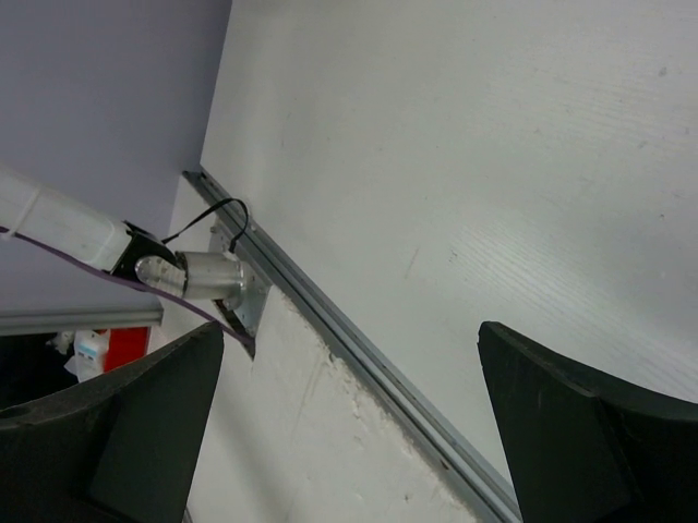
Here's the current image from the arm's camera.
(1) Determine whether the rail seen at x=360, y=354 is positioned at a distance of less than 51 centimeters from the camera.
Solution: yes
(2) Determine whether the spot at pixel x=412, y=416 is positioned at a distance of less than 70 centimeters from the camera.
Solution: yes
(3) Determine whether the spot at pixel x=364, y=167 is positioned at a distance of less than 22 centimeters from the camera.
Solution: no
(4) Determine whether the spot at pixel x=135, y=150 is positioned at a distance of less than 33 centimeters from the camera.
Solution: no
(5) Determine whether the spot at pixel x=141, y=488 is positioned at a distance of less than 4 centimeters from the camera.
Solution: no
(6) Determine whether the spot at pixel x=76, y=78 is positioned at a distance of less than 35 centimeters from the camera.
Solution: no
